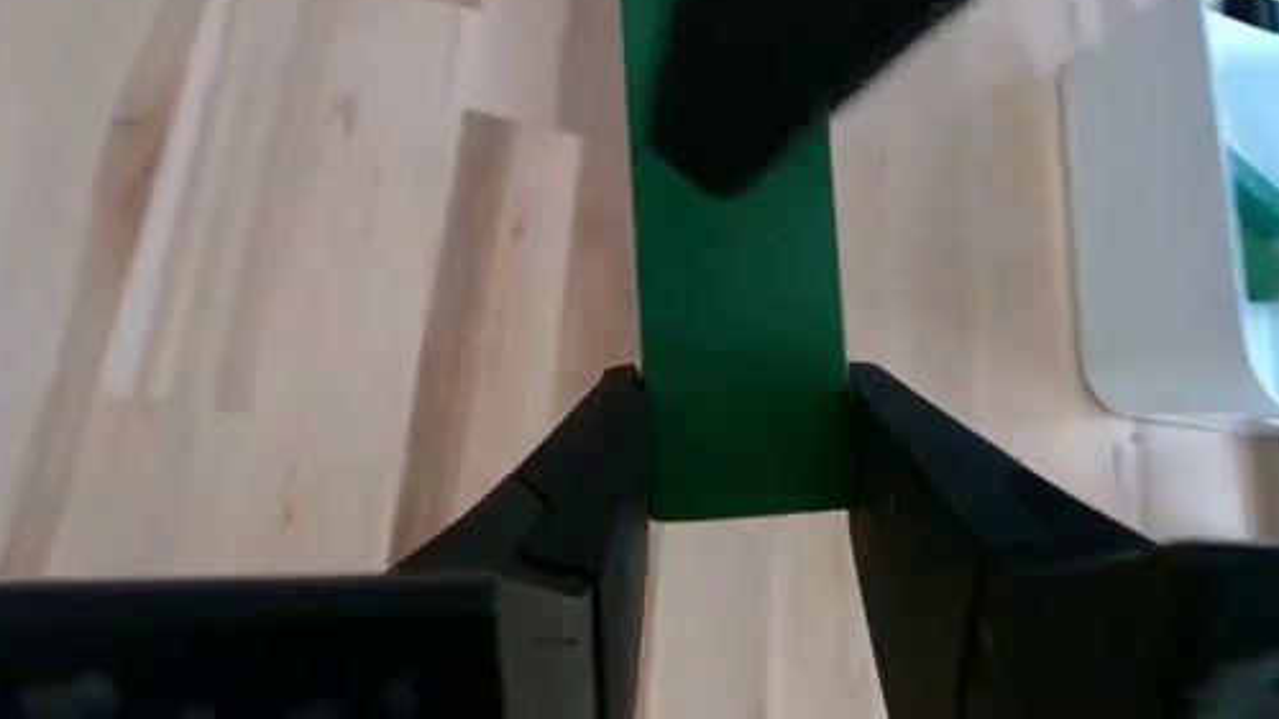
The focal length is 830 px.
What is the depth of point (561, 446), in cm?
8.2
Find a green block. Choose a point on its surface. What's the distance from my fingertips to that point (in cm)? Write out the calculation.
Where the fingertips would meet: pixel (738, 403), depth ≈ 10.9 cm
Green block: pixel (737, 257), depth ≈ 12.0 cm
Ahead = object depth - fingertip depth = 12.0 - 10.9 = 1.1 cm
Right of the fingertips ≈ 0.1 cm
Down from the fingertips ≈ -1.9 cm
Distance = √(ahead² + right² + down²) = √(1.1² + 0.1² + (-1.9)²) = 2.2 cm
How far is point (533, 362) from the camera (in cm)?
28.3
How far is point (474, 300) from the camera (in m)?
0.282
